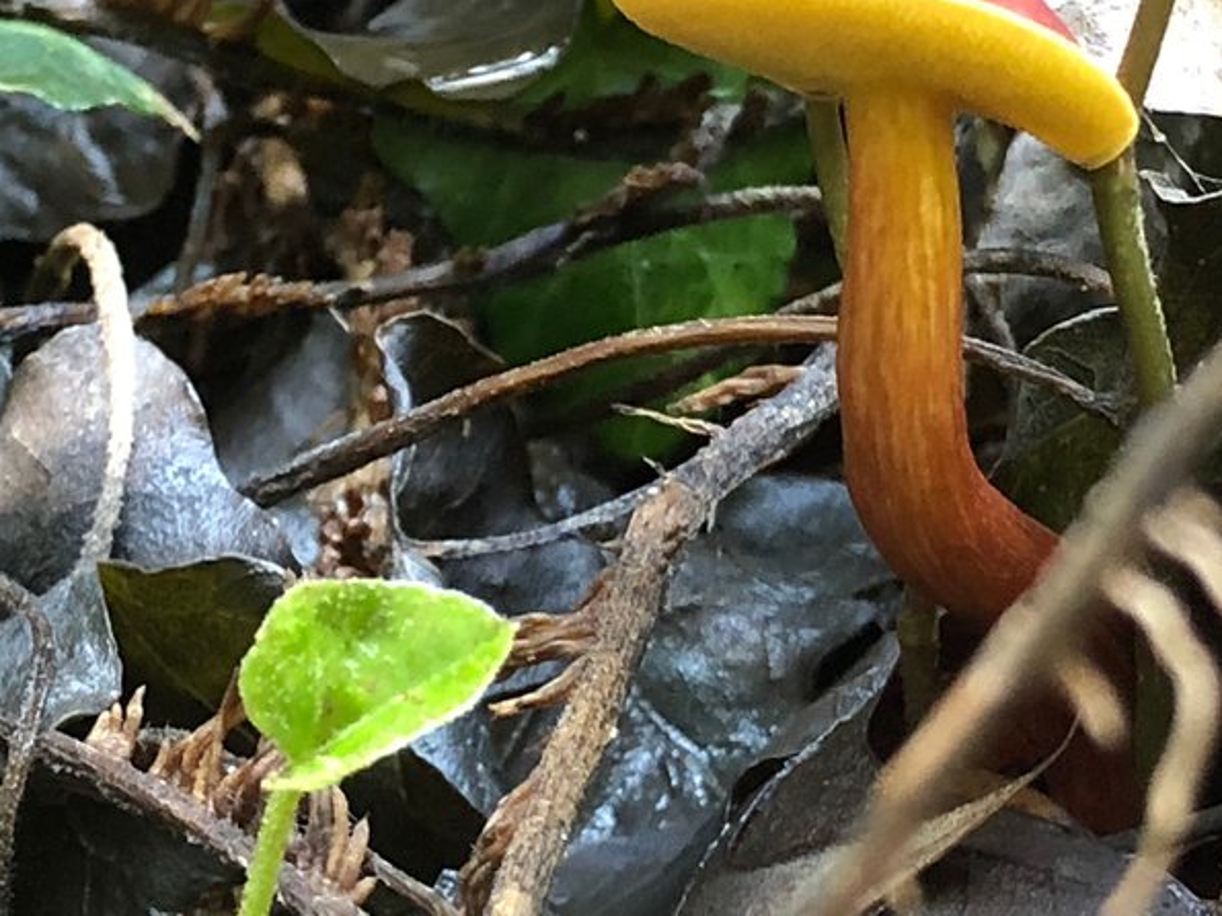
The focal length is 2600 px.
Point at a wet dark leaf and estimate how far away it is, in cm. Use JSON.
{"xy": [721, 682], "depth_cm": 21.6}
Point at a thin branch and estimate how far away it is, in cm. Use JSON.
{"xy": [627, 635], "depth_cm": 18.0}
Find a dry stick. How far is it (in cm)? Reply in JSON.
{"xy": [578, 360], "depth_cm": 21.6}
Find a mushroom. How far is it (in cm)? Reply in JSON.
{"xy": [902, 187], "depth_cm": 18.6}
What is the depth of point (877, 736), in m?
0.20
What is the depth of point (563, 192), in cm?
27.2
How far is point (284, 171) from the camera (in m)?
0.28
